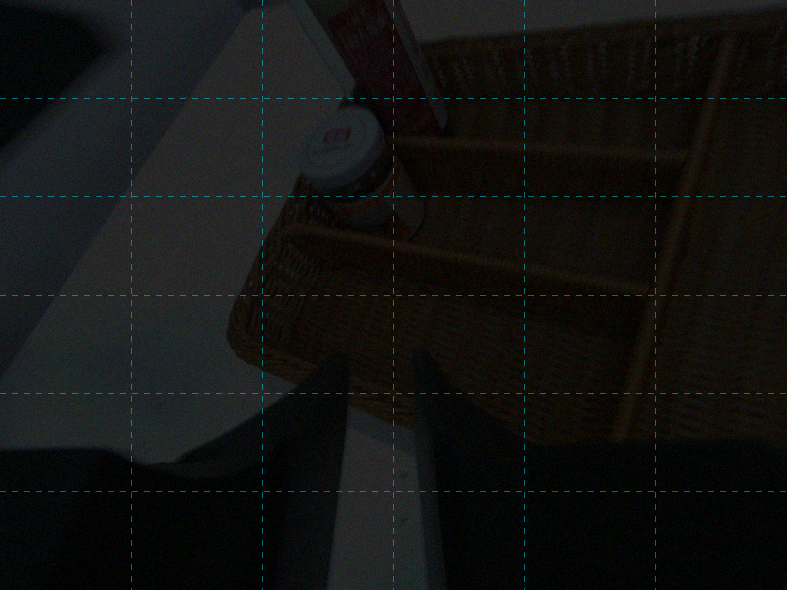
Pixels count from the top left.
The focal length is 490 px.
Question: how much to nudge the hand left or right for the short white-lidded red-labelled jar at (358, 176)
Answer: Left: 1.8 cm.

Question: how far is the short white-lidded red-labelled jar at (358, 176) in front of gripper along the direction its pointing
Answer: Approx. 18.2 cm.

